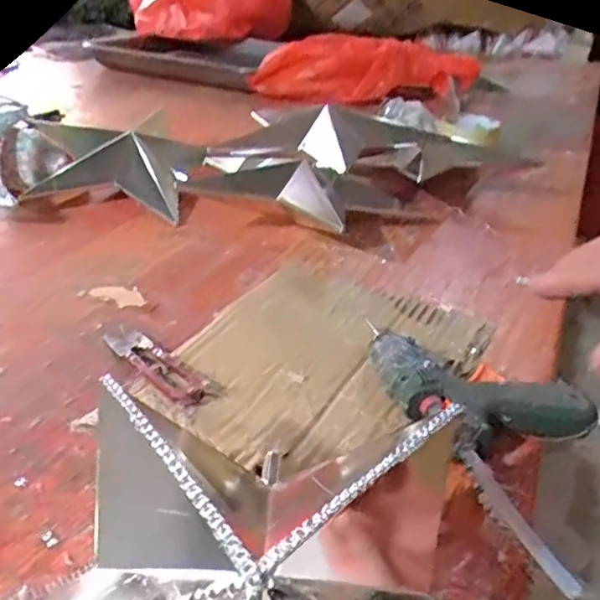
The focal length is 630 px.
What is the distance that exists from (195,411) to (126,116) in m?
0.983

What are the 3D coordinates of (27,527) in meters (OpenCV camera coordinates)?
(-0.137, 0.115, 0.317)

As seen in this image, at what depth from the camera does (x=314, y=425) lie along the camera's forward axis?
1.229 ft

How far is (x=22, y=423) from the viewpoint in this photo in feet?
1.253

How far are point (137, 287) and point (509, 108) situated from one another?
70.5cm

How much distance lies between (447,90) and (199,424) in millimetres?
828

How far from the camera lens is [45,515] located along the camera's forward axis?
0.323 metres

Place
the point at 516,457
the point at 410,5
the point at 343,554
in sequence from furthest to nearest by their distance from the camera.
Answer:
the point at 410,5 → the point at 516,457 → the point at 343,554

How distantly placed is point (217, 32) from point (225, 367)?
3.546 feet

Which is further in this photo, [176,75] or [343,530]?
[176,75]

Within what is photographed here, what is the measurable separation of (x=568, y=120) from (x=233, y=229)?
1.619 feet

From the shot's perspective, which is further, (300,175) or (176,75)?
(176,75)

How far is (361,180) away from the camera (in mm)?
631

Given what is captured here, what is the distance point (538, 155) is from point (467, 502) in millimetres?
683

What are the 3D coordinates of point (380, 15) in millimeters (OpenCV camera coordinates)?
(196, -695, 1538)

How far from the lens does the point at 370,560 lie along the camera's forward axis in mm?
306

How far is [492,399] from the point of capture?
1.221 feet

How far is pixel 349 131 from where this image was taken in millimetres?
661

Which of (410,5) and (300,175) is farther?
(410,5)

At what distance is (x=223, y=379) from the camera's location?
0.417 metres

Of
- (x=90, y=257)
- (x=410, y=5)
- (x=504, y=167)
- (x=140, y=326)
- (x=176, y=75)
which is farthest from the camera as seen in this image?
(x=410, y=5)

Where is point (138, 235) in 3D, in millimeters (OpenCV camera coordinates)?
(-159, -63, 619)

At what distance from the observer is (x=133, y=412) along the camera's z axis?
25.9 cm
